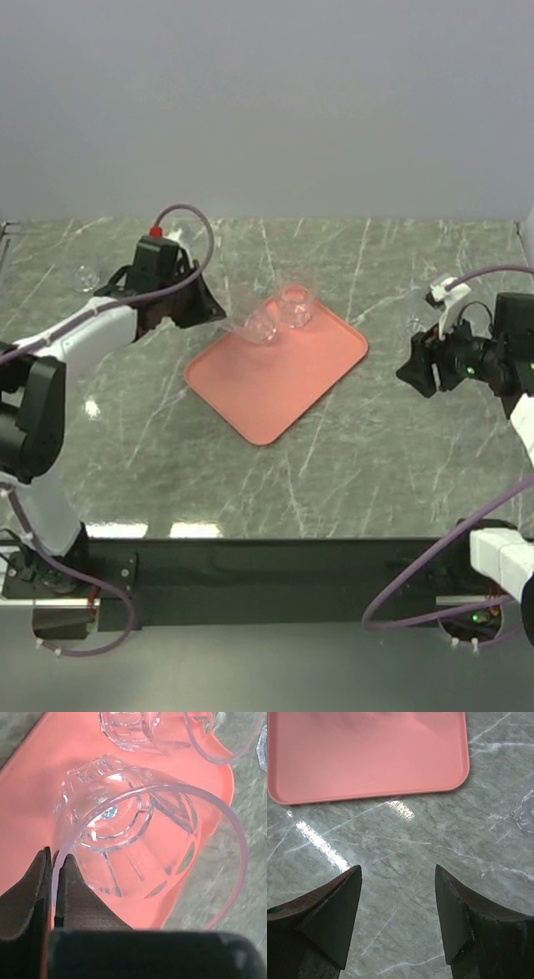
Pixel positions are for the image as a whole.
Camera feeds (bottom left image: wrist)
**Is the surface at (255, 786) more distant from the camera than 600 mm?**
No

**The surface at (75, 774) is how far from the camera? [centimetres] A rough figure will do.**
26 cm

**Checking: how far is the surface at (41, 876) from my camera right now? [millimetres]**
110 mm

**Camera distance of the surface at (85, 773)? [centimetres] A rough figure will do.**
26 cm

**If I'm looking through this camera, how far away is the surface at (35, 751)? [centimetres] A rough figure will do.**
23 cm

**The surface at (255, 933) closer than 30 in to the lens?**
Yes

